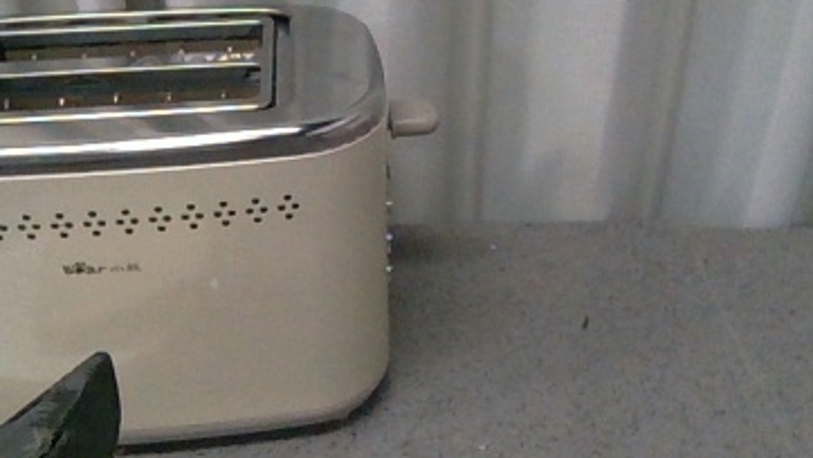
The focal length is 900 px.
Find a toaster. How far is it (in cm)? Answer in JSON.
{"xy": [151, 189], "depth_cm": 36.2}
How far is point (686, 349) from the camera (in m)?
0.52
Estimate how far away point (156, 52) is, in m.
0.45
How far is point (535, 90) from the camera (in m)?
0.60
